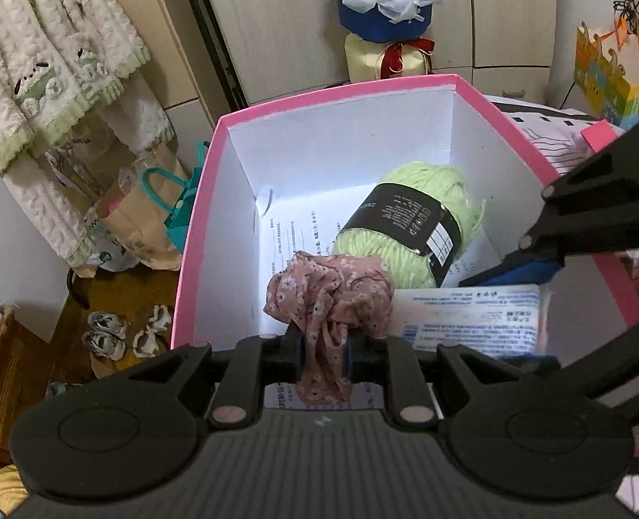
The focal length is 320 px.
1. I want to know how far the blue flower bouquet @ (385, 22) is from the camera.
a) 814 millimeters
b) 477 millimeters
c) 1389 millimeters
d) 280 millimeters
b)
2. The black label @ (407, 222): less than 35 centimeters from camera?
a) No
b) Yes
b)
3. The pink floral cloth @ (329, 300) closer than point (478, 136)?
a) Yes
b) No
a)
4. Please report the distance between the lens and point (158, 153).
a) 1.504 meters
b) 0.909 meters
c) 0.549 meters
b)
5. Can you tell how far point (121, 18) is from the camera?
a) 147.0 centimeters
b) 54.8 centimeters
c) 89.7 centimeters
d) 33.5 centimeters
b)
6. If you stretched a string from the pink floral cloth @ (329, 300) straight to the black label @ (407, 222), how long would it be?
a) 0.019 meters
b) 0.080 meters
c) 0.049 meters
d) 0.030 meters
b)
